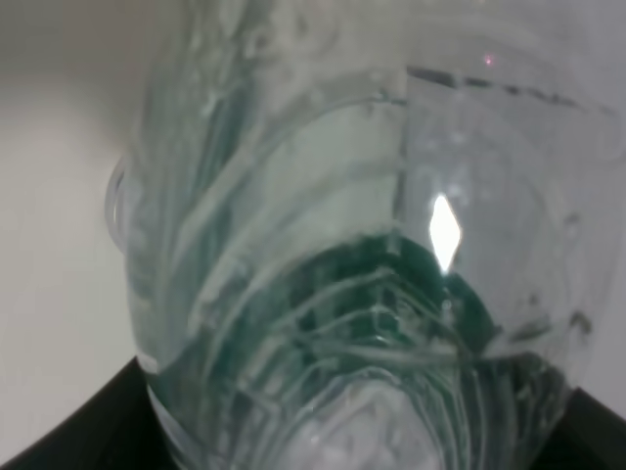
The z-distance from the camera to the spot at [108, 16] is 181 millimeters.
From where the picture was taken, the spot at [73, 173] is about 189 millimeters away.
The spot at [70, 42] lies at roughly 172 millimeters from the camera.
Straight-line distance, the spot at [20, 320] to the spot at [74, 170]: 51 millimeters.
